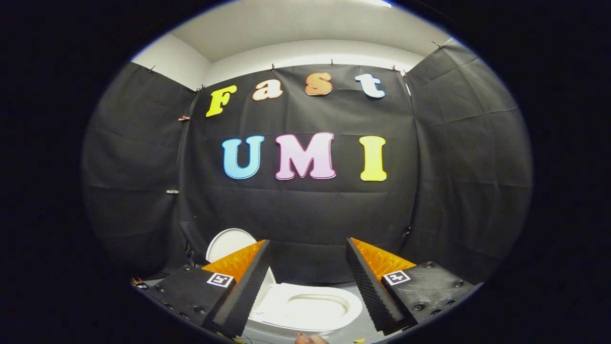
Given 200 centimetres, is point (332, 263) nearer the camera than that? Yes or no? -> yes
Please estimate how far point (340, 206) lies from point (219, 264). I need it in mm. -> 831 millimetres
